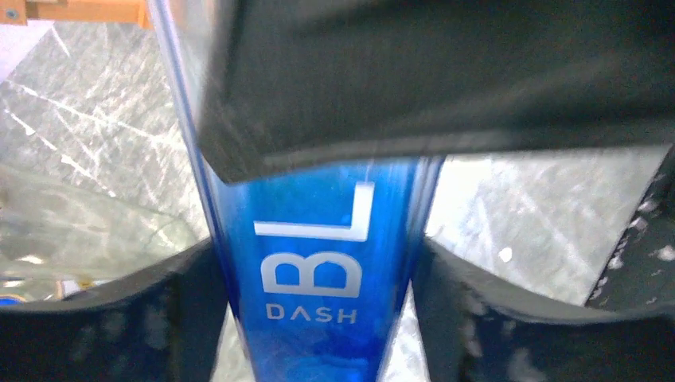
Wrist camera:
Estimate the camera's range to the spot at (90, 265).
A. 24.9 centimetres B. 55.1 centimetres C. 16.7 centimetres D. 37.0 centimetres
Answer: D
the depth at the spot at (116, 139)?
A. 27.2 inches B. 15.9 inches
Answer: B
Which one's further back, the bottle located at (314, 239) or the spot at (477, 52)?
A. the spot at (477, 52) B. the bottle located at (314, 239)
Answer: B
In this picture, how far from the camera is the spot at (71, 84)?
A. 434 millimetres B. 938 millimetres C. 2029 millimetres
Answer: A
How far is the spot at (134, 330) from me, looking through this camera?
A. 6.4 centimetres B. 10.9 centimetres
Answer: A
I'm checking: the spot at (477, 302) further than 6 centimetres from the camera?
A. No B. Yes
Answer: B
